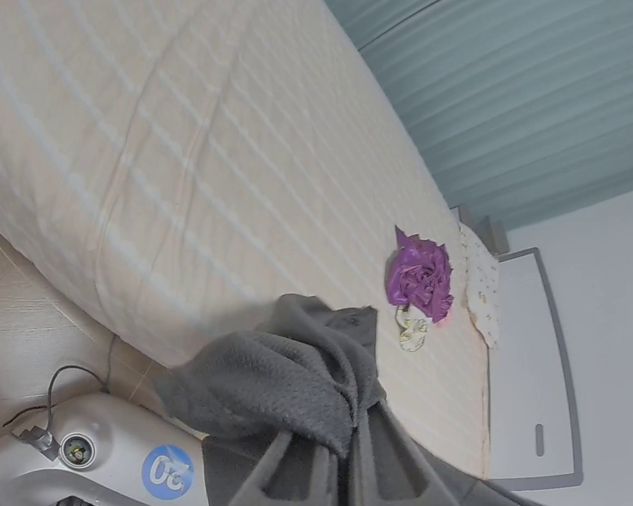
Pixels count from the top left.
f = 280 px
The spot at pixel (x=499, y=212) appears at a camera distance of 1.906 metres.
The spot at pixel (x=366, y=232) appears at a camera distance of 0.738 metres.
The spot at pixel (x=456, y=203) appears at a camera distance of 1.977 metres.
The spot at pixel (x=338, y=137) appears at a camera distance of 0.770 metres.
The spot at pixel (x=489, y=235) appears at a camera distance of 1.896 metres.
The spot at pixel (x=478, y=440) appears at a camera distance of 1.025 metres.
